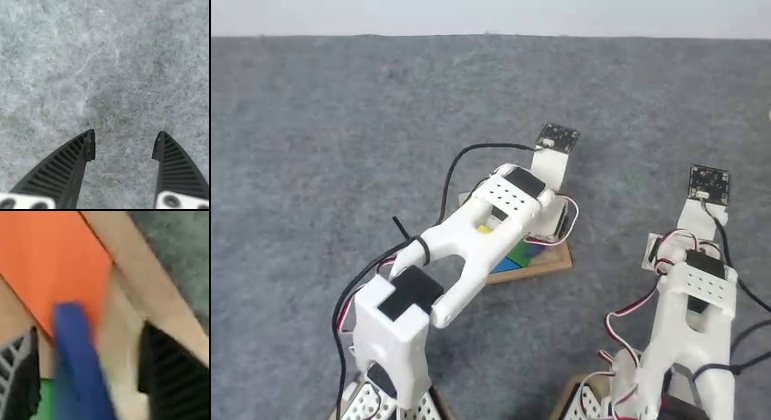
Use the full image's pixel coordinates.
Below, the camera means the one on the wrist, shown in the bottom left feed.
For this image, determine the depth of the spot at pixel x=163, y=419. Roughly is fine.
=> About 97 millimetres from the camera.
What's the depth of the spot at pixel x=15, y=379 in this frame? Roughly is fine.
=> It's about 107 millimetres away.
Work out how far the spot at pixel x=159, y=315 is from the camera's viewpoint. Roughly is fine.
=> The spot at pixel x=159, y=315 sits about 149 millimetres away.
